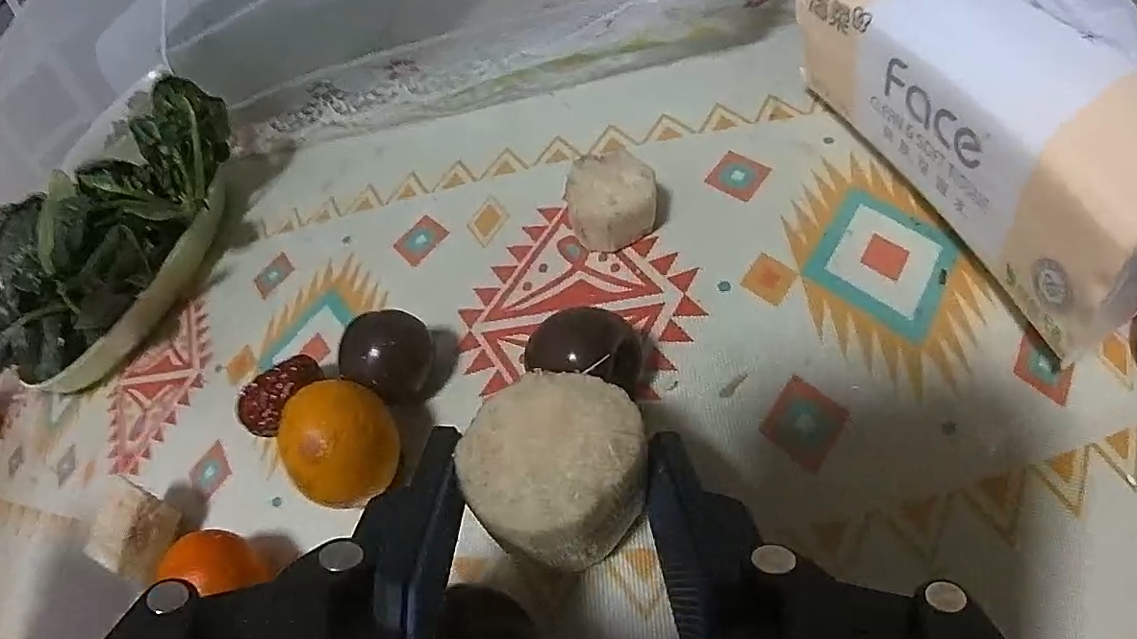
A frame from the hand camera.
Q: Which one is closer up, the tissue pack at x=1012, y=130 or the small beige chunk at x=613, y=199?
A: The tissue pack is nearer.
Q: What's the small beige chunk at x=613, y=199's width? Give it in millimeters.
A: Just about 30 mm.
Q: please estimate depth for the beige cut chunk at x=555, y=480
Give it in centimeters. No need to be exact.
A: Depth: 10 cm.
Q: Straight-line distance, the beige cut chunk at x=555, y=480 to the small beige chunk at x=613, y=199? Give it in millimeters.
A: That's roughly 94 mm.
